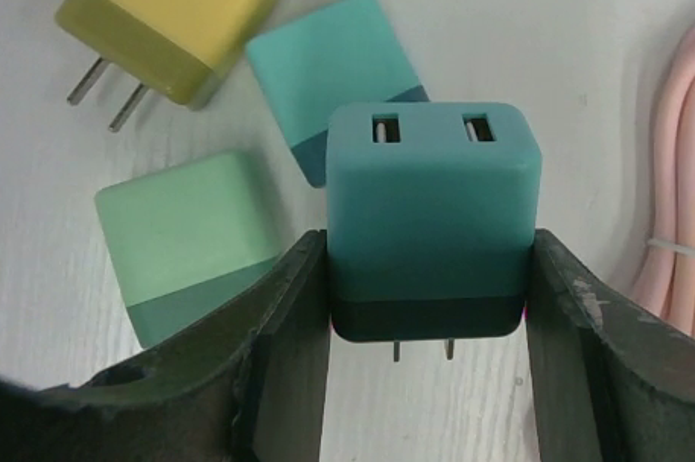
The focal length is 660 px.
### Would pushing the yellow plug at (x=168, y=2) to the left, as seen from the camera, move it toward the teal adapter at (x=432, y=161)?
no

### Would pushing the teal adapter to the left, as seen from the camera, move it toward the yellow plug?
yes

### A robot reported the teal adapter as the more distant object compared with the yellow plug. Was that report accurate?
no

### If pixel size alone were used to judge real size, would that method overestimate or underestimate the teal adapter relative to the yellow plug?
overestimate

